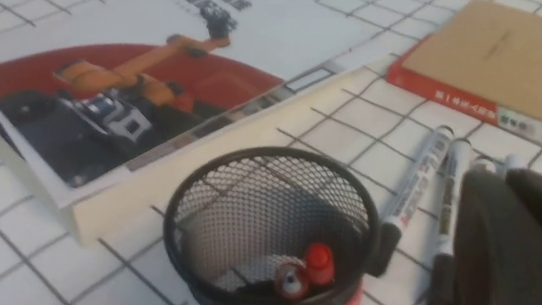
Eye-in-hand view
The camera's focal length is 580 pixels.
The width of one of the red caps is 1.3 cm.
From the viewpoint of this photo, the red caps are 25.6 cm away.
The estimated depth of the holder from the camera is 27.1 cm.
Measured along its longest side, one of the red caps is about 1.8 cm.
